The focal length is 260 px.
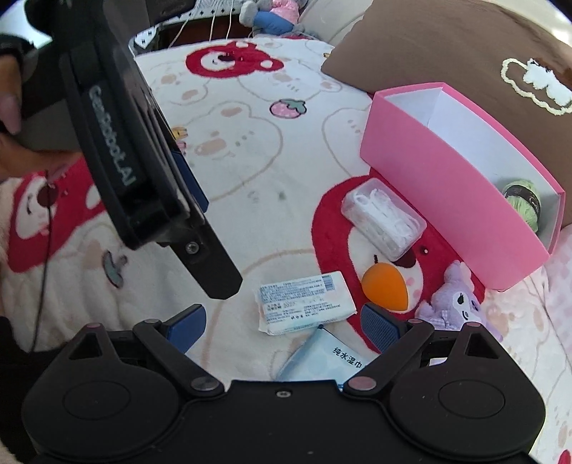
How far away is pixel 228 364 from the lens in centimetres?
20.2

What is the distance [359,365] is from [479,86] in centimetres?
47.0

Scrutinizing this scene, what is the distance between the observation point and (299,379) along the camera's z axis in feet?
0.626

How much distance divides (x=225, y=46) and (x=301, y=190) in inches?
21.92

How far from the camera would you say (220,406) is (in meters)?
0.049

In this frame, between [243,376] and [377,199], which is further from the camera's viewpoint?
[377,199]

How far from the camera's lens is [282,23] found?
80.1 cm

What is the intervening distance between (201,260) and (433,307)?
231mm

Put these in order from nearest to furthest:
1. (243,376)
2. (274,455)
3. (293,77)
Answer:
(274,455) < (243,376) < (293,77)

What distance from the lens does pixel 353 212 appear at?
29.3cm

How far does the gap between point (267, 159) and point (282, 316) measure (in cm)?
21.9

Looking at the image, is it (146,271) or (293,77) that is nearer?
(146,271)

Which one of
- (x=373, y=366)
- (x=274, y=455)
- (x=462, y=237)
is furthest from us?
(x=462, y=237)

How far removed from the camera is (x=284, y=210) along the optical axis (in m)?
0.301

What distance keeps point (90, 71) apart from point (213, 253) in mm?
83

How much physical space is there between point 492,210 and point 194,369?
0.981 ft

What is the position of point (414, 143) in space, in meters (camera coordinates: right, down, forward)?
(0.155, -0.123, 0.269)

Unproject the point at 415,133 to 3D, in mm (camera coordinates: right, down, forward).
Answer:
(153, -131, 259)

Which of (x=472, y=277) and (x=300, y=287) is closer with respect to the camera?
(x=300, y=287)

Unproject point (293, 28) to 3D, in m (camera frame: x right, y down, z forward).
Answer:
(0.045, -0.909, 0.827)

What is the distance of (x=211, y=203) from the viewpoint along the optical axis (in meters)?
0.293

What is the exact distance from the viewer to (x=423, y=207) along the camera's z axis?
30.9 cm

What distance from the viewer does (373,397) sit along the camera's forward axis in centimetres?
5.1
